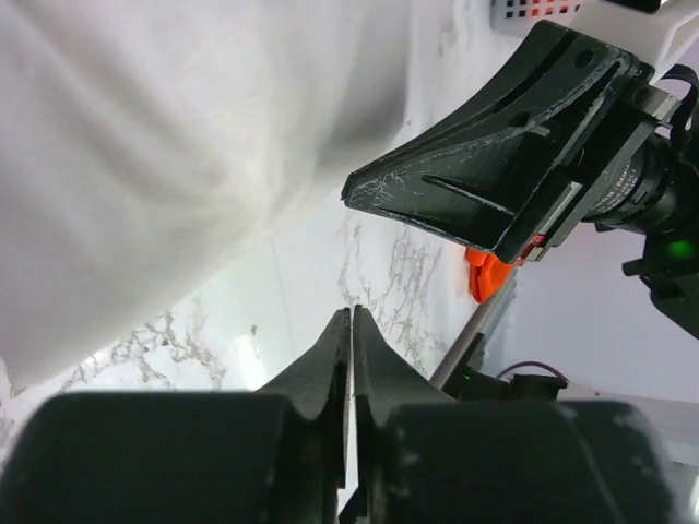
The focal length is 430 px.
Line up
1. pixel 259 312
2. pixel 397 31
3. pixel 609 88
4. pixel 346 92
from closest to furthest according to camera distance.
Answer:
1. pixel 609 88
2. pixel 259 312
3. pixel 346 92
4. pixel 397 31

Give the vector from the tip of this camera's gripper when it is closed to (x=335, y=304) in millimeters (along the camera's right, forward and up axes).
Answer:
(-13, 162, -11)

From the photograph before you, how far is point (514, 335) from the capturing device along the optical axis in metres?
0.897

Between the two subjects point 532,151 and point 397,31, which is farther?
point 397,31

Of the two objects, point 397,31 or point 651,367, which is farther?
point 651,367

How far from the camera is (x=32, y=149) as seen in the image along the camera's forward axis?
13.9cm

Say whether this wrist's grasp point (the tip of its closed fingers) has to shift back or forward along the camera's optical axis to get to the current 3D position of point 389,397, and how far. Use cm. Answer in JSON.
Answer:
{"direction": "back", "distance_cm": 7.5}

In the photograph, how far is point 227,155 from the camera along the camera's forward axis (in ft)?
0.674

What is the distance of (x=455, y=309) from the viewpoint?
55.6 cm

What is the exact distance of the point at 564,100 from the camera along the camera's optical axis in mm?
171

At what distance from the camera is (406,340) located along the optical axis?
0.436 meters

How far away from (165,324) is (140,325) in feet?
0.039

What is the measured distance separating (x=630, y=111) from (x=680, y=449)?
38.2 centimetres

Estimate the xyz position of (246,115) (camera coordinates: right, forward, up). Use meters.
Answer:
(-0.054, 0.210, 0.073)

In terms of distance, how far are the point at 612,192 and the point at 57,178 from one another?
0.776 feet

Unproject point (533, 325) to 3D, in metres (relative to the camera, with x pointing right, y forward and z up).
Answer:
(0.359, 0.861, -0.125)

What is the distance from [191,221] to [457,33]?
326 millimetres

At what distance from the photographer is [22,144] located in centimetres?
13.7

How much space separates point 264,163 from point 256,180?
0.011 metres

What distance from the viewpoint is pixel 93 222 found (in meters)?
0.160

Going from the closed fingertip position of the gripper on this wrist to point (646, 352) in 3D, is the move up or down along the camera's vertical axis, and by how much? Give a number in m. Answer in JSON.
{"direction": "down", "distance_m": 0.139}

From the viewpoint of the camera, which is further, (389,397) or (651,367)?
(651,367)

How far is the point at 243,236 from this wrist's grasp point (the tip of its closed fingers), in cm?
10.0

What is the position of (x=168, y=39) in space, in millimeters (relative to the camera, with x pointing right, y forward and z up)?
(-75, 170, 90)

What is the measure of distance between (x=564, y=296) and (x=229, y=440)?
0.864 metres

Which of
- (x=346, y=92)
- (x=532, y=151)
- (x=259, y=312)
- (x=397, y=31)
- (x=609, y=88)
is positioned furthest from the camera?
(x=397, y=31)

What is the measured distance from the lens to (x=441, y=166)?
0.191 meters
